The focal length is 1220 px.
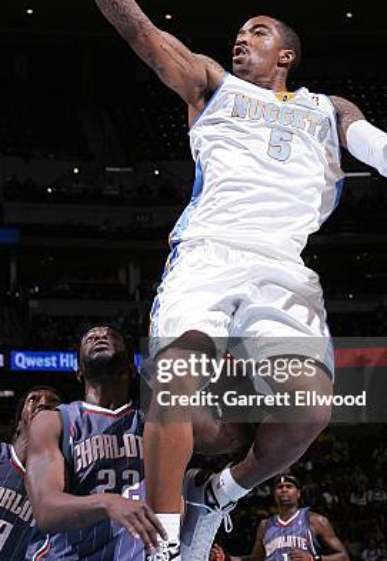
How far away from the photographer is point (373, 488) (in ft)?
66.3

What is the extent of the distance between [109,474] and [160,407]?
84 centimetres

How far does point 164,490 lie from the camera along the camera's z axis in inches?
166

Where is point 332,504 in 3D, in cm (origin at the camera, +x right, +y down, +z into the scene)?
(218, 352, 1928)

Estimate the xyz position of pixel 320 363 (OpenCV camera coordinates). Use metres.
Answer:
(0.46, 0.30, 4.39)

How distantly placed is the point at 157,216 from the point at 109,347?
78.6 ft

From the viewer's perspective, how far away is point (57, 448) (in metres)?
4.91

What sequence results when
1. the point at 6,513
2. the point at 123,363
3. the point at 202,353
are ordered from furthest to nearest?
the point at 6,513 > the point at 123,363 > the point at 202,353

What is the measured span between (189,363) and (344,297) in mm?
24190

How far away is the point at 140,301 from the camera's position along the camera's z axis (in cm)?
2718

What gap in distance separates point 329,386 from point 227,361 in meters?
0.38

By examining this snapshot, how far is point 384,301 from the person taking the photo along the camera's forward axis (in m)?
28.1

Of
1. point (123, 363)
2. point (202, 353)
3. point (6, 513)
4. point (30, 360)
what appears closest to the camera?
point (202, 353)

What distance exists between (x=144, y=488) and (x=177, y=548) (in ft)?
0.76

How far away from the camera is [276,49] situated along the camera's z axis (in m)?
4.99

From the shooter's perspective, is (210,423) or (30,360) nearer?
(210,423)

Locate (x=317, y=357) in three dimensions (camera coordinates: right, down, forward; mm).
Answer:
(447, 277, 4391)

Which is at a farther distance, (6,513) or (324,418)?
(6,513)

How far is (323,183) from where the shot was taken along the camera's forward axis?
480 centimetres

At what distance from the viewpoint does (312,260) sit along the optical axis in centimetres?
2910

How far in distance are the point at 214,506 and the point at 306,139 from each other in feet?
4.89

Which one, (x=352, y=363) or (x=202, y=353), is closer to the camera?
(x=202, y=353)

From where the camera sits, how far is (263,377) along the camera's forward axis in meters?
4.39
